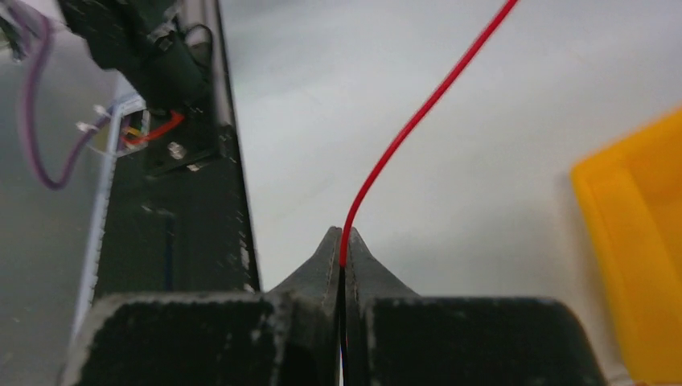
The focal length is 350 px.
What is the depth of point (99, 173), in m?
0.329
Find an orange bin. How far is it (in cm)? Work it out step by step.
Location: (628, 178)
Opposite edges: (626, 138), (626, 366)
Span in pixels = 366 - 138 = 228 px
True span ≈ 11.5 cm
Depth = focal length × true span / span in pixels = 350 × 11.5 / 228 = 17.7 cm
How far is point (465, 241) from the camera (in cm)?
22.6
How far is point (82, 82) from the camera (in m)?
0.433
